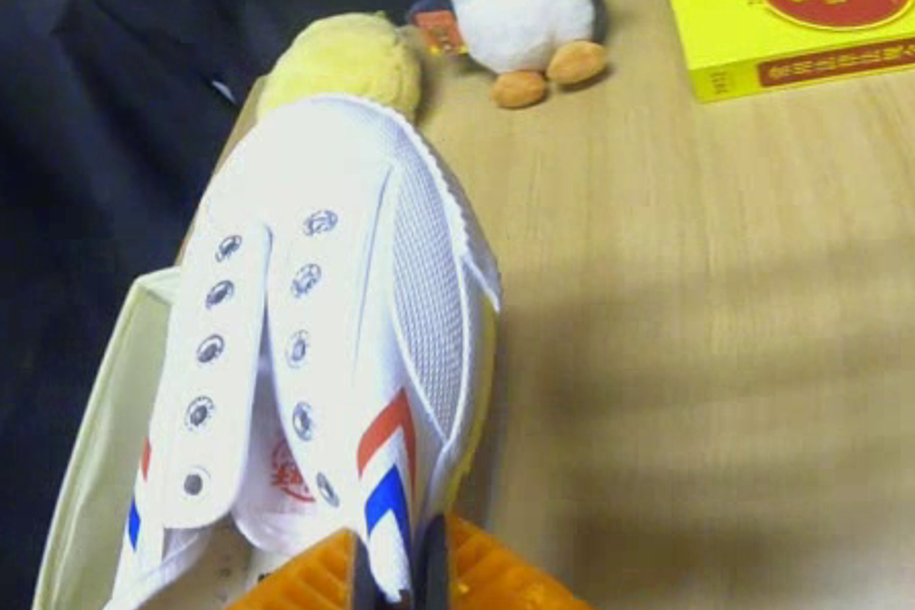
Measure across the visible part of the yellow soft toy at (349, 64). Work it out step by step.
Actual span ≈ 13.2 cm
Edge pixels: (276, 62), (421, 66)
Apparent span = sqrt((421 - 276)^2 + (66 - 62)^2) = 145 px
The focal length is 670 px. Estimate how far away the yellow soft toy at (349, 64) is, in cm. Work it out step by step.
Distance = focal length * actual span / apparent span = 670 * 13.2 / 145 = 61.0 cm
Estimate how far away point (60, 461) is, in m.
1.014
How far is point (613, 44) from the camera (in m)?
0.549
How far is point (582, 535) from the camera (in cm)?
33.5
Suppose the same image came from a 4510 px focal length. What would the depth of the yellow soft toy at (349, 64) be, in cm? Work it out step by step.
Distance = focal length * actual span / apparent span = 4510 * 13.2 / 145 = 410.6 cm
